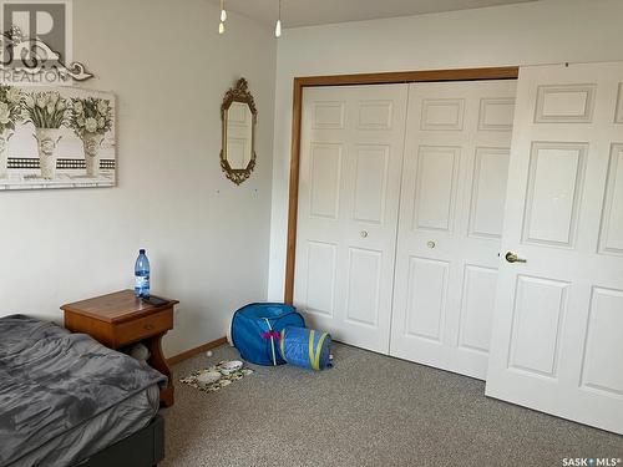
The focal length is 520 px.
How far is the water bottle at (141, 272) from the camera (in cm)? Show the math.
Edges: (142, 248), (142, 296)
Actual size ≈ 28.2 cm
Size in the image = 296 - 248 = 48 px
Distance from the camera = focal length · actual size / size in the image = 520 · 28.2 / 48 = 305.5 cm
